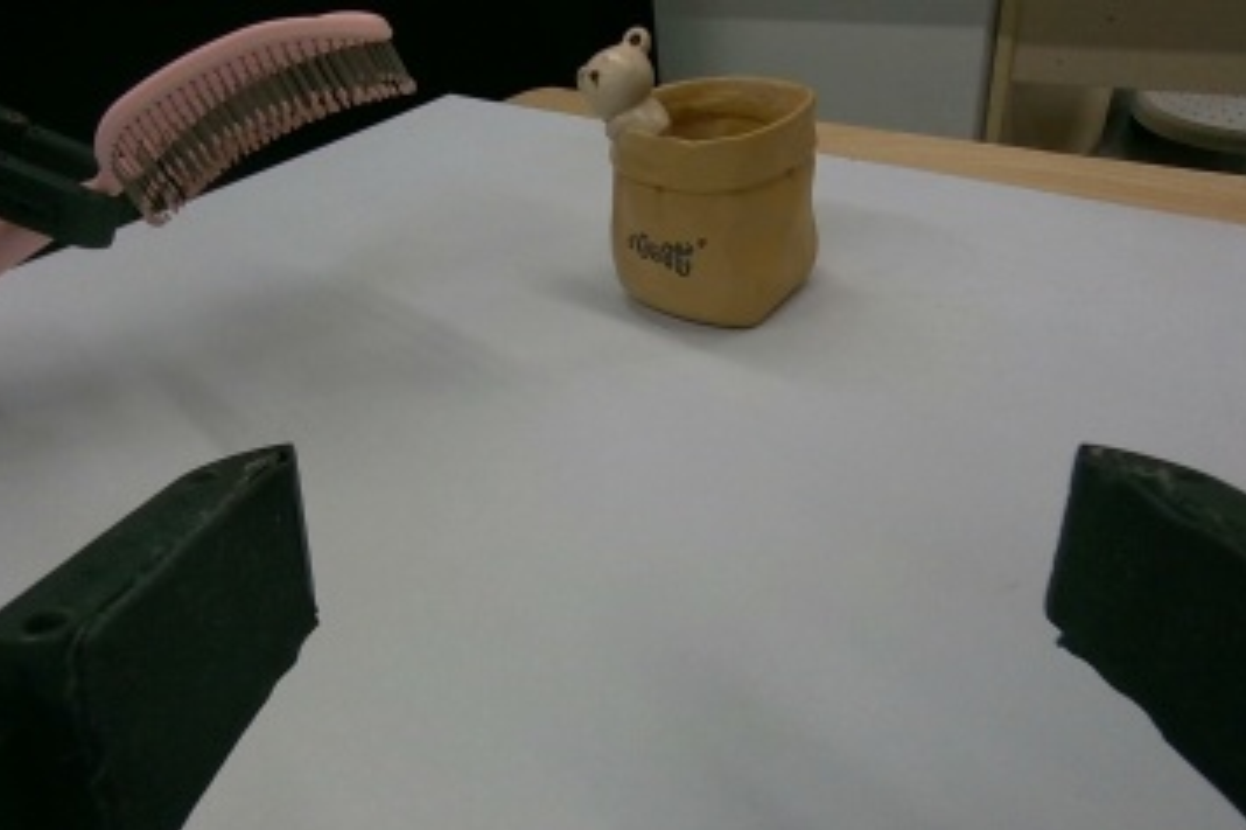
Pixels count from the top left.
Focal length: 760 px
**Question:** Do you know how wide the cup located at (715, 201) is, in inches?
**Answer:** 3.0in.

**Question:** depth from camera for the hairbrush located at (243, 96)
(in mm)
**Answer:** 269mm.

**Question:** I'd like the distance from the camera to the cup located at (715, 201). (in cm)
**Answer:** 27.0cm.

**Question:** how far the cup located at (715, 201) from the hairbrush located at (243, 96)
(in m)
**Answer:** 0.172m.

